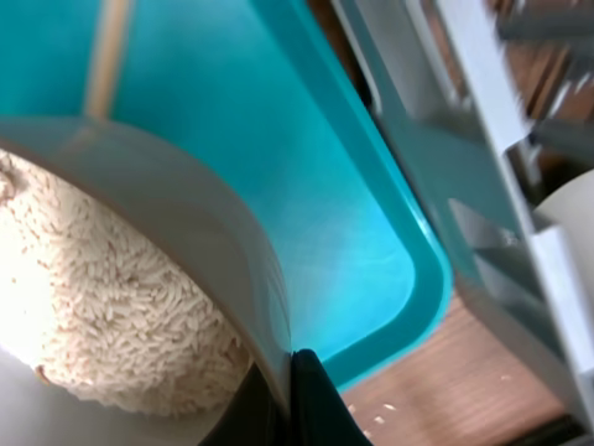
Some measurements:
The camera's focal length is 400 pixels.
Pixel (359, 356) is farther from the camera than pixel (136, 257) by 5.1 in.
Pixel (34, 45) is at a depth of 6.4 in.
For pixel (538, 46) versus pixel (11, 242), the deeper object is pixel (538, 46).
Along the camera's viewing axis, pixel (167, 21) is 6.5 in out.
